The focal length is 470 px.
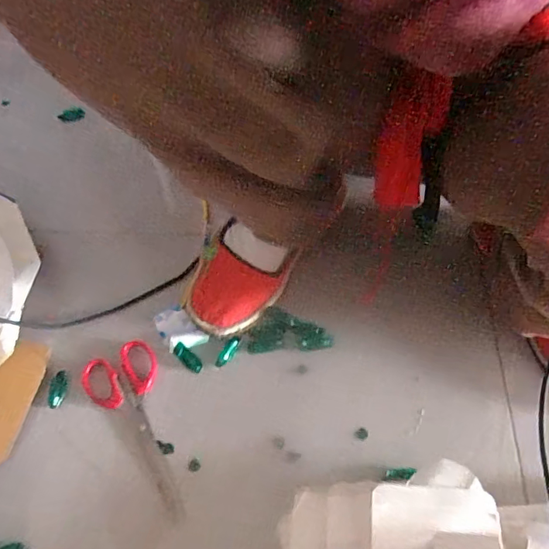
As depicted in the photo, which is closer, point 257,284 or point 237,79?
point 237,79

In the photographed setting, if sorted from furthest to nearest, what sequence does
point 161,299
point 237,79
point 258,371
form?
point 161,299 → point 258,371 → point 237,79

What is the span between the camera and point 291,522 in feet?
1.20

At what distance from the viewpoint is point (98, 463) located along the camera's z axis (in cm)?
41.4

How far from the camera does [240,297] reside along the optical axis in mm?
462

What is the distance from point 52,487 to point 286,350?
0.769ft

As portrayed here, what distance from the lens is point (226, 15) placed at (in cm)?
37.6

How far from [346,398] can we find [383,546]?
0.13 metres

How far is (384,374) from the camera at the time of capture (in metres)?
0.44

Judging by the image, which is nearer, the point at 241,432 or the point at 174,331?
the point at 241,432

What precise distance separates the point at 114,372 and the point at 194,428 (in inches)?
3.80

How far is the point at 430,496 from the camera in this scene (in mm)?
343

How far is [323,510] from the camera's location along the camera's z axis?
1.176ft

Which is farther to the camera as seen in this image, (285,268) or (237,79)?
(285,268)

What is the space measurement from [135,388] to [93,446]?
0.197ft

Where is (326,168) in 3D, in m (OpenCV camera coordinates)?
(0.049, -0.097, 0.430)

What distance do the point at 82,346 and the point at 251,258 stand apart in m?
0.19

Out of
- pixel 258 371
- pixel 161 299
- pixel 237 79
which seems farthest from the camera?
pixel 161 299

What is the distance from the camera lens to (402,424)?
416 mm

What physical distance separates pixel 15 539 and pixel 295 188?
0.38 meters

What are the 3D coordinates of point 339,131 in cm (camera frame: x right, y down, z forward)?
(5.8, -12.5, 40.9)

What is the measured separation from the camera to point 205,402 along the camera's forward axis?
43.6 centimetres

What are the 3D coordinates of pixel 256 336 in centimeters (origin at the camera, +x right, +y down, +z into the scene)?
(-1.7, 6.1, 45.9)
